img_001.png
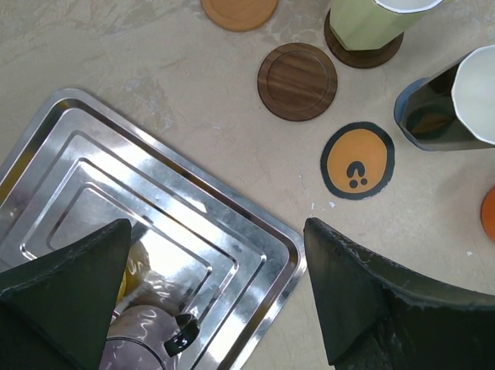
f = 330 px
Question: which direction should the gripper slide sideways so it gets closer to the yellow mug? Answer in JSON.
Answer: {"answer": "right"}

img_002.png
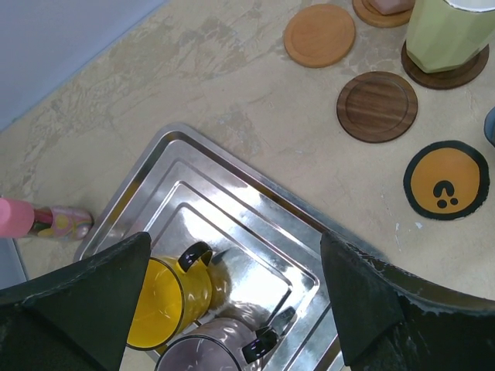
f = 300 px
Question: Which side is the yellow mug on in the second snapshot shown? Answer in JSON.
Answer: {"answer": "left"}

